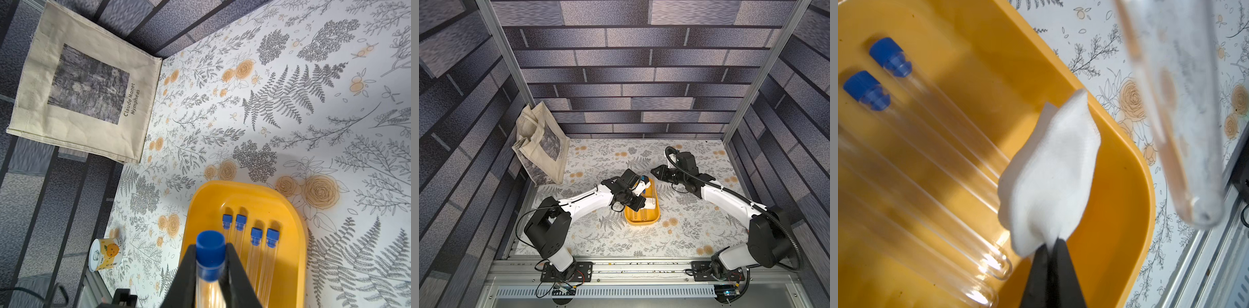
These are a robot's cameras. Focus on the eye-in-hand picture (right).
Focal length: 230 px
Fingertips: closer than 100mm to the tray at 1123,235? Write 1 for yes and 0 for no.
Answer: 1
